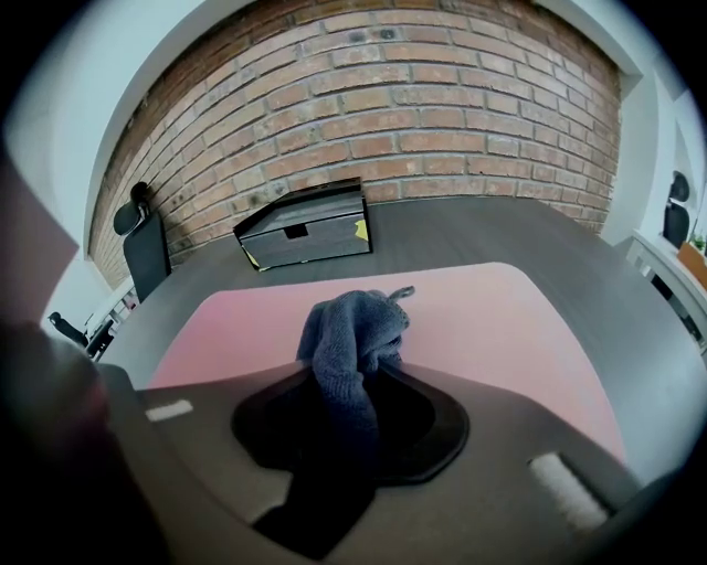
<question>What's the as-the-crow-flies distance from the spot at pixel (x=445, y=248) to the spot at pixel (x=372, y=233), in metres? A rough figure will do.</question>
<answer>Looks like 0.12 m.</answer>
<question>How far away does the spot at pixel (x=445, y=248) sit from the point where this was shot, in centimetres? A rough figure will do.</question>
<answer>Depth: 21 cm.</answer>
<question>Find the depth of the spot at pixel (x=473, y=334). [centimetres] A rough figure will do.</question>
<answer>Somewhere near 11 cm.</answer>
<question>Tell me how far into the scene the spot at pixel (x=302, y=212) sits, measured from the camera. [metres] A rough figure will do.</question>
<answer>Maybe 0.28 m.</answer>
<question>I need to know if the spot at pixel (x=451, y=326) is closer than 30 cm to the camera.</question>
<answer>yes</answer>
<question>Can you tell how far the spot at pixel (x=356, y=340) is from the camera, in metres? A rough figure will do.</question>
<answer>Roughly 0.10 m from the viewpoint.</answer>
